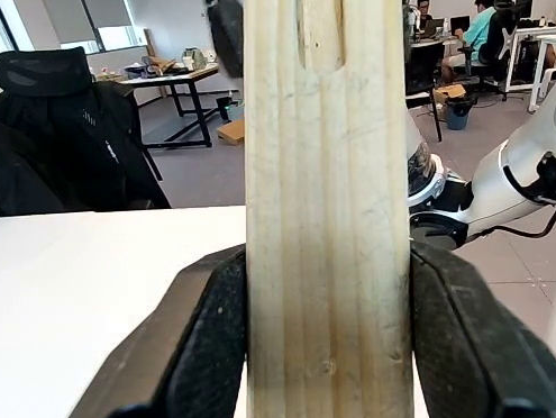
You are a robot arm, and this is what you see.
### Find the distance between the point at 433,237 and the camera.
34.7 cm or so.

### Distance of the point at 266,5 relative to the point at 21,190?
I'd say 100.6 cm.

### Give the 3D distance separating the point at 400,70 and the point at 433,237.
Estimated: 30.3 cm.

